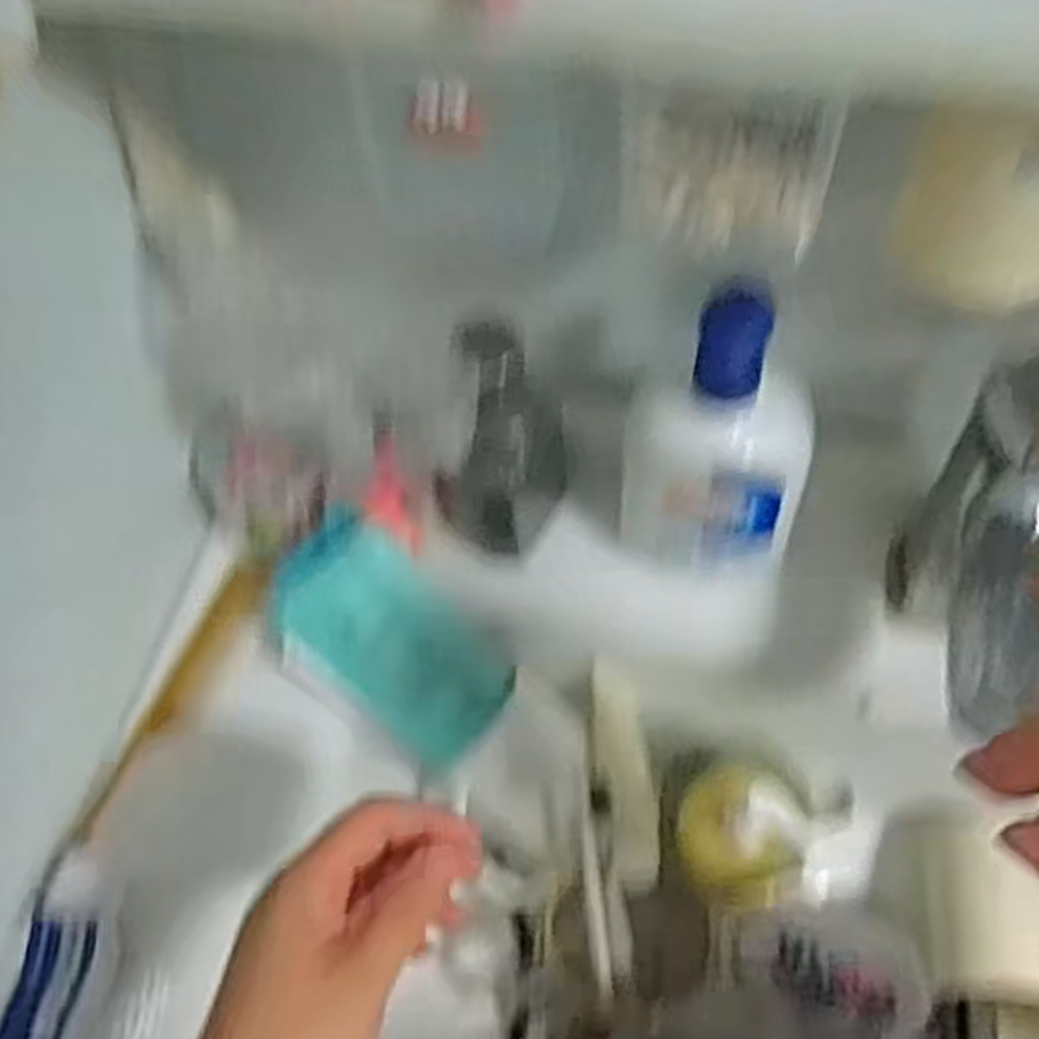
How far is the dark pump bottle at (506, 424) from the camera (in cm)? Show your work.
Opposite edges: (512, 331), (476, 546)
Physical size ≈ 10.9 cm
Size in pixels = √((512 − 476)² + (546 − 331)²) = 218 px
Focal length ≈ 1080 px
Depth = focal length × physical size / size in pixels = 1080 × 10.9 / 218 = 54.0 cm
